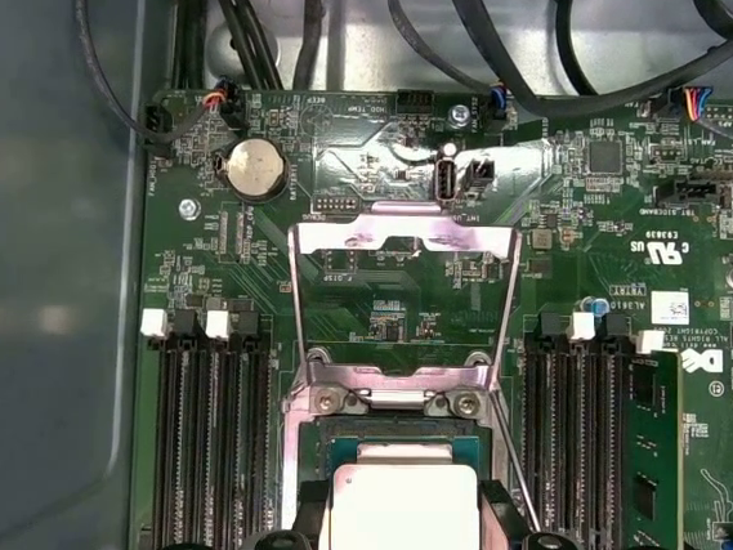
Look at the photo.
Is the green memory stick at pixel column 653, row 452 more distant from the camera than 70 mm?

yes

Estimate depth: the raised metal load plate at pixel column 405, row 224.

about 131 mm

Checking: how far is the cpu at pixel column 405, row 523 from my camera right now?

about 144 mm

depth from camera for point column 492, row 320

about 175 mm

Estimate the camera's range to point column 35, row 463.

about 130 mm

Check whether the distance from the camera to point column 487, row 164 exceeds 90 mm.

yes

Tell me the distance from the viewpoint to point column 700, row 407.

about 171 mm

